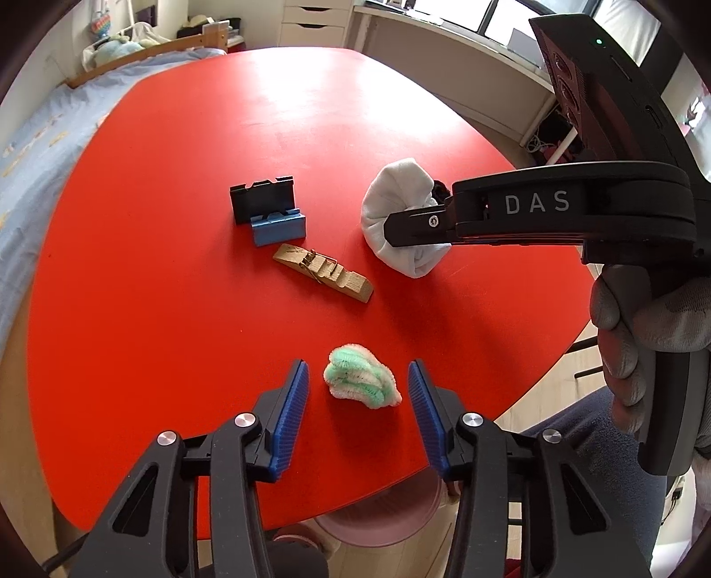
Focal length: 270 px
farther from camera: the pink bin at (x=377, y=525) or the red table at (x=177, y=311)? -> The pink bin
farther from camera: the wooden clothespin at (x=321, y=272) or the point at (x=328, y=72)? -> The point at (x=328, y=72)
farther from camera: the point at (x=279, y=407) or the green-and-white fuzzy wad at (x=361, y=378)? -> The green-and-white fuzzy wad at (x=361, y=378)
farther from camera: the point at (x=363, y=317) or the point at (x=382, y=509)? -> The point at (x=382, y=509)
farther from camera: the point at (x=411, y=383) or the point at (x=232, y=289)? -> The point at (x=232, y=289)
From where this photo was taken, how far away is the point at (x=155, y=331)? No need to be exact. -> 12cm
